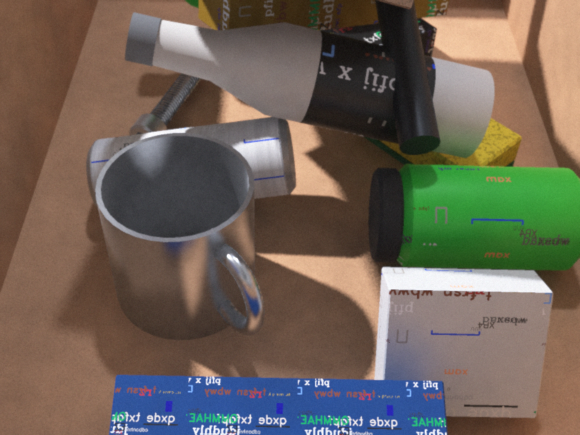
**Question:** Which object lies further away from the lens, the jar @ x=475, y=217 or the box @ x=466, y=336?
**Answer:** Probably the jar.

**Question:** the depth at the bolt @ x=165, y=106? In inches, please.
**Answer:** That's 23.5 inches.

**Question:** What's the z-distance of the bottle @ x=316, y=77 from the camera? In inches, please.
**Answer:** Roughly 18.5 inches from the viewpoint.

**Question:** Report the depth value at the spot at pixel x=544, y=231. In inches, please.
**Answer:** Somewhere near 18.5 inches.

